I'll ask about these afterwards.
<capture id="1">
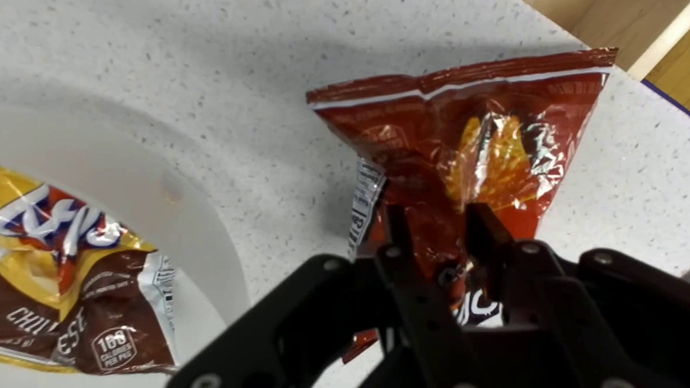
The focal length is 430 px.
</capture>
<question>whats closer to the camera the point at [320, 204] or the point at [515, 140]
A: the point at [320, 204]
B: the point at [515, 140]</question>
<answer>B</answer>
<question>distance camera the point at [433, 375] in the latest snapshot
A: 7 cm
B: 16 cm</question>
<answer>A</answer>
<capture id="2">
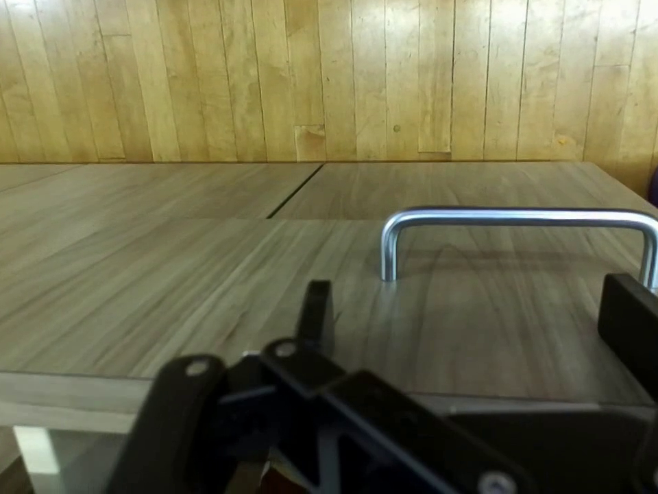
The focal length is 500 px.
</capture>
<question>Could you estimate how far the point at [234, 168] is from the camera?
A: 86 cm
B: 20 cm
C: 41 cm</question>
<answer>A</answer>
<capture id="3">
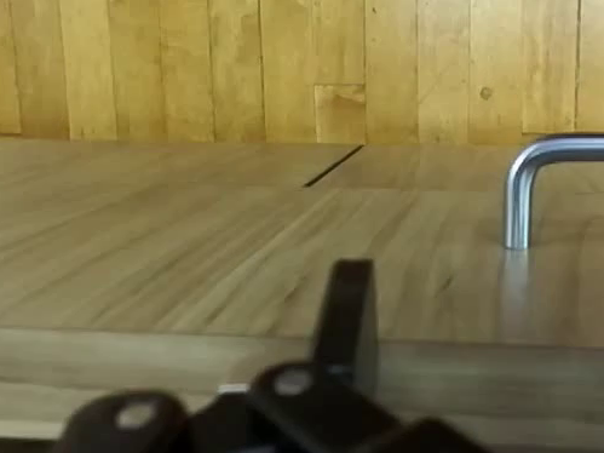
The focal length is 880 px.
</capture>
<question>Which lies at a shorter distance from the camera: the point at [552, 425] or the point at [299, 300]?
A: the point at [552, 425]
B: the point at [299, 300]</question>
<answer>A</answer>
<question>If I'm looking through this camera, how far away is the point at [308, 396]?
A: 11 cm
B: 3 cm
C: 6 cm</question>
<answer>A</answer>
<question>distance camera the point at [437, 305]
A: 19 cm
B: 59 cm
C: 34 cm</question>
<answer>A</answer>
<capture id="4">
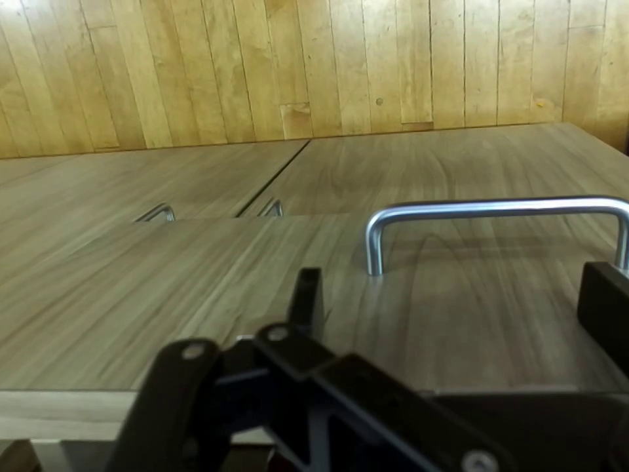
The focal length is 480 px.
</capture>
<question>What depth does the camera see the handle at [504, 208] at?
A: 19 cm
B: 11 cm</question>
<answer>A</answer>
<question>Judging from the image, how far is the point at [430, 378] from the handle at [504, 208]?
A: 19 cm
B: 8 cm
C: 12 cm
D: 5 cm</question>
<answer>B</answer>
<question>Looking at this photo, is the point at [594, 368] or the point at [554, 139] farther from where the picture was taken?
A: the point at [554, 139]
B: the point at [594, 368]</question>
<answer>A</answer>
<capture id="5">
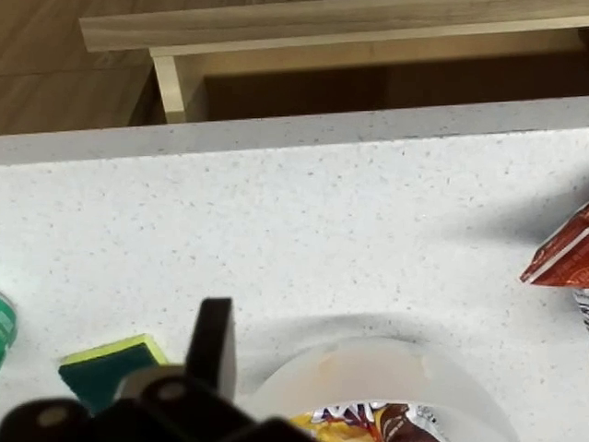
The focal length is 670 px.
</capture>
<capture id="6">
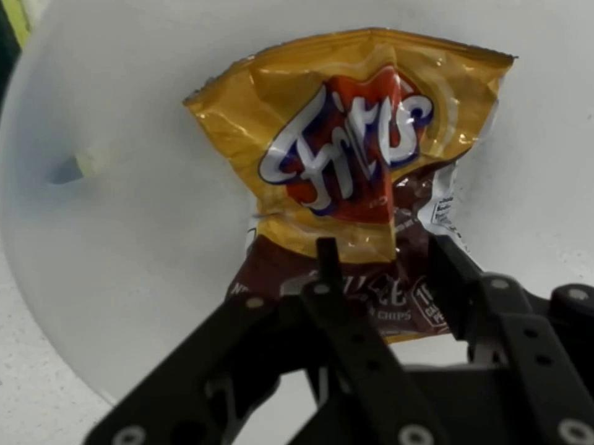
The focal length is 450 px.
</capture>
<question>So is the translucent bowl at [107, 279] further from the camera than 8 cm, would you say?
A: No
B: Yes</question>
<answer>B</answer>
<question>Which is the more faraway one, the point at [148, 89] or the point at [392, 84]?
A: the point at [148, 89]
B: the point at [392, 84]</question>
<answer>A</answer>
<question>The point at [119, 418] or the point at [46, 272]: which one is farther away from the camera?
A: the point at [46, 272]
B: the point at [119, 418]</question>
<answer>A</answer>
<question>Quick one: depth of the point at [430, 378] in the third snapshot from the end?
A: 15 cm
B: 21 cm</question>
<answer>A</answer>
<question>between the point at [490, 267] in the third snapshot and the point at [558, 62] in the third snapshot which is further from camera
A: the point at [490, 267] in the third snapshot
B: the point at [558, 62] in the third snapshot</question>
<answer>B</answer>
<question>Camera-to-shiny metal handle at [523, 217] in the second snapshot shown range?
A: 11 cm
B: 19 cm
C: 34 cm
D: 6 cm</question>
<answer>B</answer>
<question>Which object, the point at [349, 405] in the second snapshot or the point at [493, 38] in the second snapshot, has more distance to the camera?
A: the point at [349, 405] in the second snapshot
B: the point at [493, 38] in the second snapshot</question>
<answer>B</answer>
